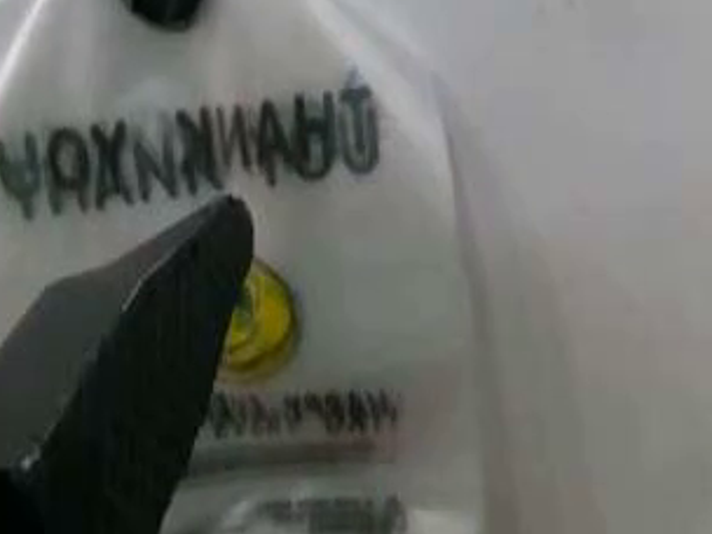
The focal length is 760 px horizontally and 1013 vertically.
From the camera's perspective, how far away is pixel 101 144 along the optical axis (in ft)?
1.644

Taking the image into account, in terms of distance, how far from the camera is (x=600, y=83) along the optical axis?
45.8 centimetres

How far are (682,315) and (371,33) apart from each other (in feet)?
0.811

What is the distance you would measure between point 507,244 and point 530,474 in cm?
13.0

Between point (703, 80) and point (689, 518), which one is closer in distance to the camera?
point (703, 80)

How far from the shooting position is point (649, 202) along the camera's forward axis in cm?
47.0

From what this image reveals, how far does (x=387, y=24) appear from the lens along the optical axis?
47.7 centimetres

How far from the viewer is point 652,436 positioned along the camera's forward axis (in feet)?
1.681

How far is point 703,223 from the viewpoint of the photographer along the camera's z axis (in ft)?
1.528

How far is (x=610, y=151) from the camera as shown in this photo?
467 mm

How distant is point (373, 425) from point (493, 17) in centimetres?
21.1

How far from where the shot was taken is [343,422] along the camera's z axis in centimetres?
51.6

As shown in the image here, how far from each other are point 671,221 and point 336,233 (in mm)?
215

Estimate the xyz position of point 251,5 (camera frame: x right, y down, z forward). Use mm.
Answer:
(-60, -117, 463)

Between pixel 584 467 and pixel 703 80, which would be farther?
pixel 584 467

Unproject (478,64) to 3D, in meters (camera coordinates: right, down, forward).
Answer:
(0.078, -0.096, 0.472)

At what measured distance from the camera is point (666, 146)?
0.459m

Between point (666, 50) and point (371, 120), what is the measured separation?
0.185 metres

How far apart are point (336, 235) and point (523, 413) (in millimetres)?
164

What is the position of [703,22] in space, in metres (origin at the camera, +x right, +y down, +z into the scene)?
(0.213, -0.113, 0.434)
